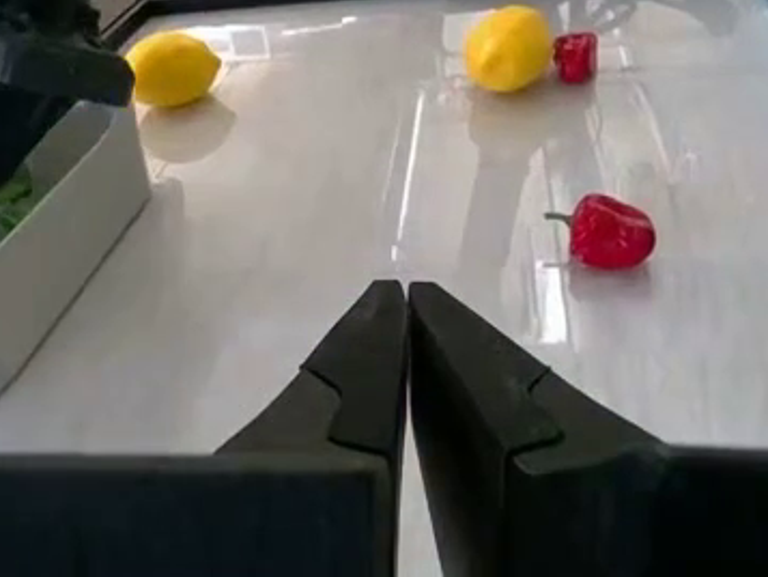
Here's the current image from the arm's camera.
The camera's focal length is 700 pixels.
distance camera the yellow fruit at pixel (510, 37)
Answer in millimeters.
Approximately 419 mm.
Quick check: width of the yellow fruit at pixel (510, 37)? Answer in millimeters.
Approximately 53 mm.
